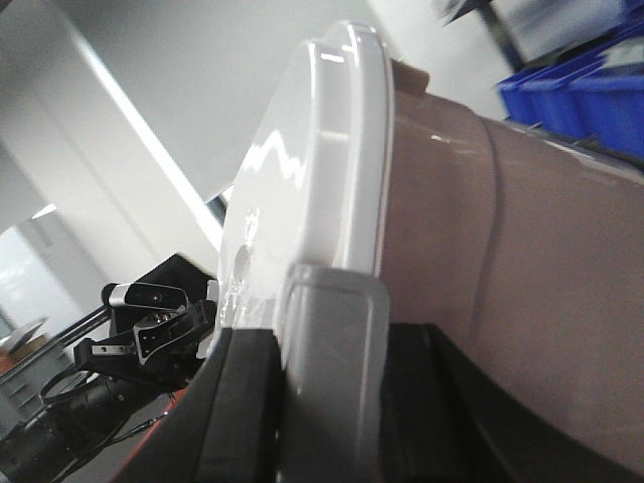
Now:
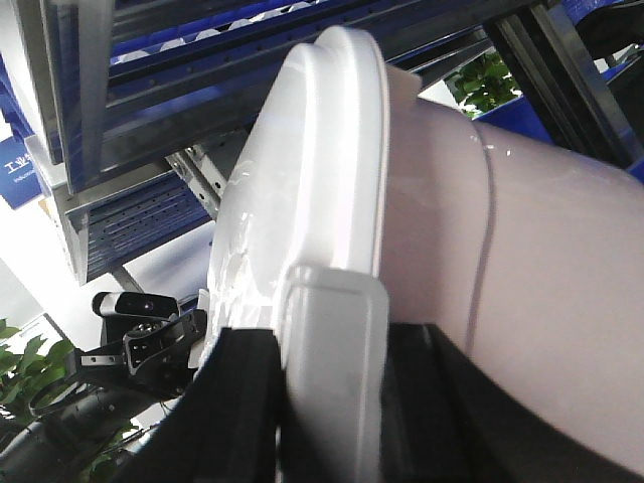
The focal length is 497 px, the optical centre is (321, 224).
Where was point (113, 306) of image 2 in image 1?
[122, 297]
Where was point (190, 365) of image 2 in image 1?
[199, 356]
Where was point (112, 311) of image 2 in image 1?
[121, 302]
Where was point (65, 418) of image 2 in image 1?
[75, 407]
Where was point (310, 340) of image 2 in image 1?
moved
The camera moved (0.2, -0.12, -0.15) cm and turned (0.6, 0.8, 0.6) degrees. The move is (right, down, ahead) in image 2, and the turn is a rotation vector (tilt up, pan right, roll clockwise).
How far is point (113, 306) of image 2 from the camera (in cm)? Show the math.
Same point in image 1: (122, 297)
Lens distortion: small
Corrected for the turn = (122, 297) rotated by (-0.6, -0.8, -0.6) degrees = (114, 305)
Disparity in x = 114 - 113 = 1 px, too small to triangulate
Depth by eye ≈ 46.4 cm
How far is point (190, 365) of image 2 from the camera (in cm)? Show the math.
Same point in image 1: (199, 356)
Lens distortion: small
Corrected for the turn = (199, 356) rotated by (-0.6, -0.8, -0.6) degrees = (193, 363)
Disparity in x = 193 - 190 = 3 px, too small to triangulate
Depth by eye ≈ 41.7 cm
